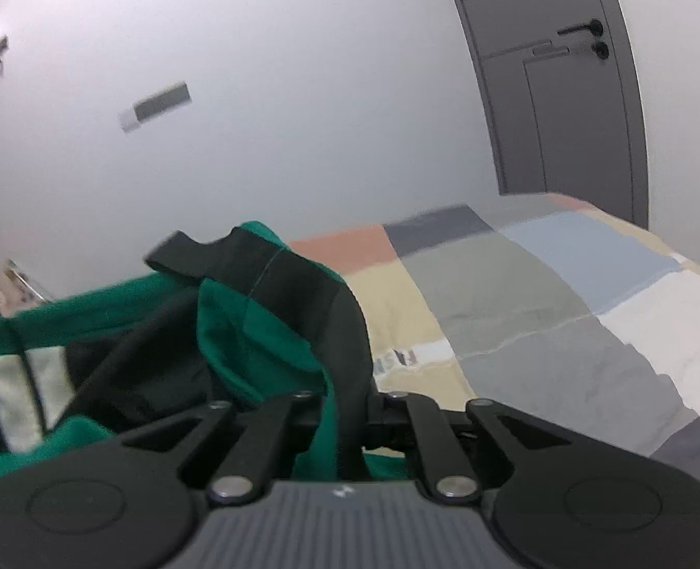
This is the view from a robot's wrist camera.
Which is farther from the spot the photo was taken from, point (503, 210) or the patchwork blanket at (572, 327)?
Point (503, 210).

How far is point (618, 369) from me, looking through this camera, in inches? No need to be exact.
10 inches.

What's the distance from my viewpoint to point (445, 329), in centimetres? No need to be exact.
39 centimetres.

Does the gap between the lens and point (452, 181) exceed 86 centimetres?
Yep.

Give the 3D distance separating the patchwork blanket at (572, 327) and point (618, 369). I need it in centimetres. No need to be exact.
7 centimetres.

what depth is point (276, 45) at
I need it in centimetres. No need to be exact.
138 centimetres.

